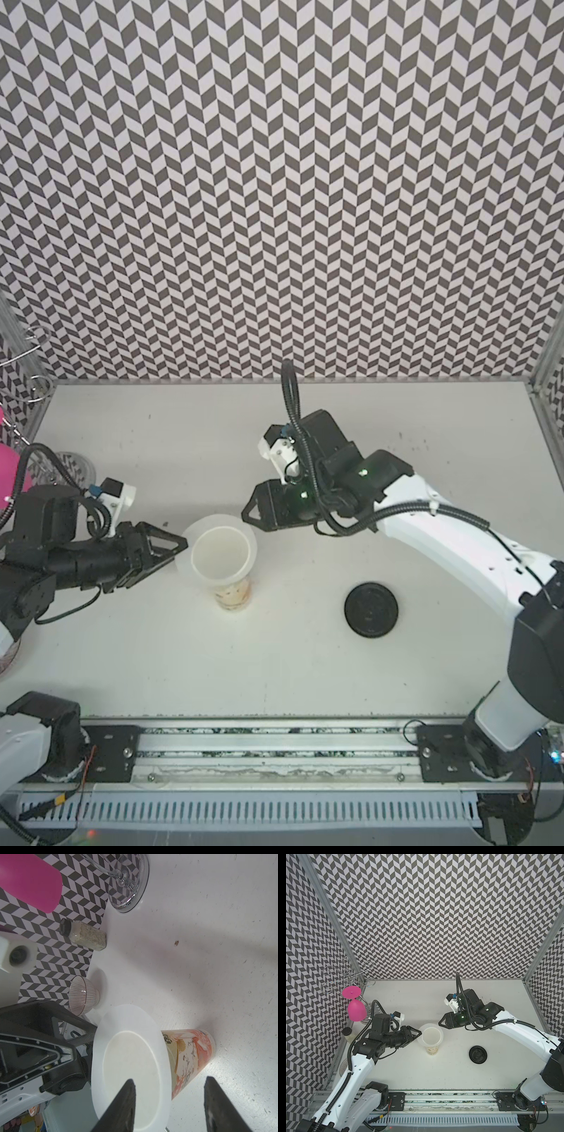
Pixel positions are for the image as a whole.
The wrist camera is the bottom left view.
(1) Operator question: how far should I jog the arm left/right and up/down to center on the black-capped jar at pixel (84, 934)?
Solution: Move 20.1cm left and 4.5cm up to align with the black-capped jar at pixel (84, 934).
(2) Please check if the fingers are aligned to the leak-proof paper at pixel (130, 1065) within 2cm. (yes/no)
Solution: No
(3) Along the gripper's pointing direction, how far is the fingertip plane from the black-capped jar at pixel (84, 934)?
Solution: 37.9cm more.
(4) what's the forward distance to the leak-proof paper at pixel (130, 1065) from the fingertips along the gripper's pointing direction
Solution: Estimated 3.8cm.
